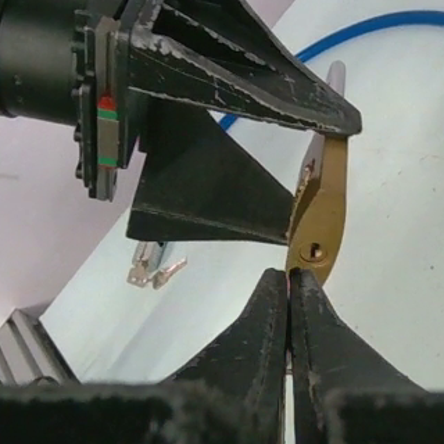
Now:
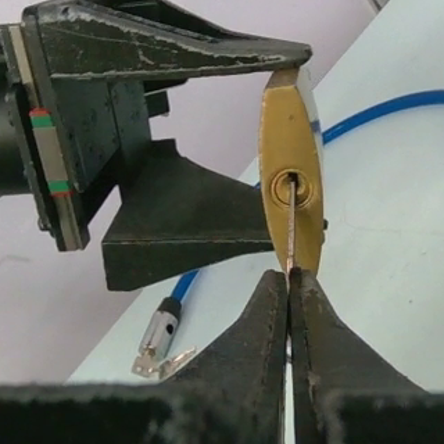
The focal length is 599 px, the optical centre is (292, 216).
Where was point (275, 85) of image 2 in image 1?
moved
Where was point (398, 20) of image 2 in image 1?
out of view
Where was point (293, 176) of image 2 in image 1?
moved
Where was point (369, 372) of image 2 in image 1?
on the gripper
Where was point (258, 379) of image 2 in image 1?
on the gripper
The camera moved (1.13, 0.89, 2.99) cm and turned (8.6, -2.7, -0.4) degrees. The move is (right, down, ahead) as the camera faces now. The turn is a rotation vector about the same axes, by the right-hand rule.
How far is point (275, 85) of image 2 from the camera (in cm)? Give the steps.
In image 1: it moved, so can't triangulate
Depth by eye ≈ 16.4 cm
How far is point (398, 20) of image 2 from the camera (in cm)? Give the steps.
In image 1: out of view, so can't triangulate
Depth by eye ≈ 74.4 cm
